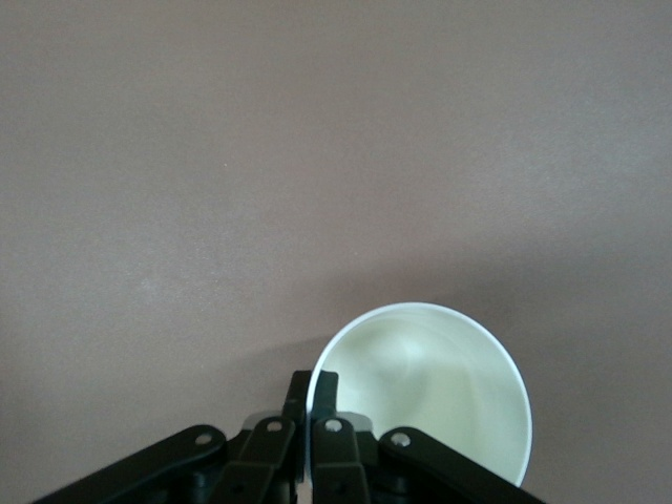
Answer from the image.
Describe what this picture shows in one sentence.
A black robotic gripper pinches the rim of a white cup, seen from above against a plain greyish-brown surface.
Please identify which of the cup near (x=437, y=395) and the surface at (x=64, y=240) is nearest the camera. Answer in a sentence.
Of the cup near (x=437, y=395) and the surface at (x=64, y=240), the one in front from the camera's view is the cup near (x=437, y=395).
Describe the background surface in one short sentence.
It is a plain, smooth, greyish-brown surface.
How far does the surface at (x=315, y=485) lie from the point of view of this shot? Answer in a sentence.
The range from the camera to the surface at (x=315, y=485) is 8.7 centimetres.
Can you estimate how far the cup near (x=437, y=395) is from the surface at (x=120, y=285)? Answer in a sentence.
The estimated distance from the cup near (x=437, y=395) to the surface at (x=120, y=285) is 18.1 centimetres.
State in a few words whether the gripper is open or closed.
Closed on the cup's rim
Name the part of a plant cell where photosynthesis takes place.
The chloroplast
